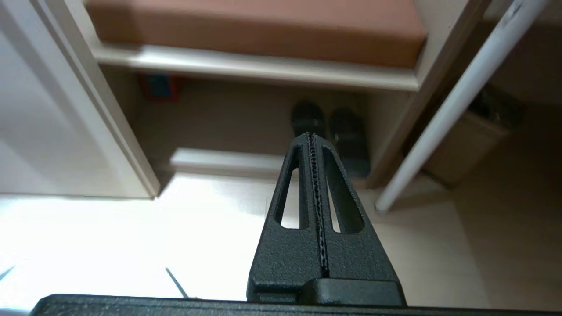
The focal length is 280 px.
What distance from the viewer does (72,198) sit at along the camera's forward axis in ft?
2.785

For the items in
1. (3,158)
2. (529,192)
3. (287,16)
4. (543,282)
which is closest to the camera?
(287,16)

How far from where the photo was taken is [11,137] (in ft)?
2.068

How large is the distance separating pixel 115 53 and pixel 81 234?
525 millimetres

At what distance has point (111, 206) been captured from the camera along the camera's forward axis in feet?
2.763

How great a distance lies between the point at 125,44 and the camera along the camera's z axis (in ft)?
1.996

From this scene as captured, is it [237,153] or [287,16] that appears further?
[237,153]

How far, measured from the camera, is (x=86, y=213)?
82.5 centimetres

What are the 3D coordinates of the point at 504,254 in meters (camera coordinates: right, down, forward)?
(0.665, 0.281, 0.836)

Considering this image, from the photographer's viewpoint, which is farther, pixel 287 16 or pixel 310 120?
pixel 310 120

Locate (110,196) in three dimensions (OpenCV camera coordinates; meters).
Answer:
(-0.517, 0.108, 0.841)

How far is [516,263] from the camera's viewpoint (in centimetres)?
82.5

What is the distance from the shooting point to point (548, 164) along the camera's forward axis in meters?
1.038

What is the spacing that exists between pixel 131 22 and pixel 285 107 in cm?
57.3

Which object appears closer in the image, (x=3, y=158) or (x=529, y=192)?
(x=3, y=158)

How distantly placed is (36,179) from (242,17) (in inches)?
28.24

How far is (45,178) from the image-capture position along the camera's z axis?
763 millimetres

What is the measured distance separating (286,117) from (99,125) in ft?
1.929

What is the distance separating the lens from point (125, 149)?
2.202 feet

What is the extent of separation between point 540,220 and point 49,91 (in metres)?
1.381

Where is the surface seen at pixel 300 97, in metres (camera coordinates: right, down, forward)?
(0.067, -0.239, 1.070)

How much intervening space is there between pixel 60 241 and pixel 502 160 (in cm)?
147.0

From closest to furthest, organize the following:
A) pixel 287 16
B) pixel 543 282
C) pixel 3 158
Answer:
pixel 287 16
pixel 3 158
pixel 543 282
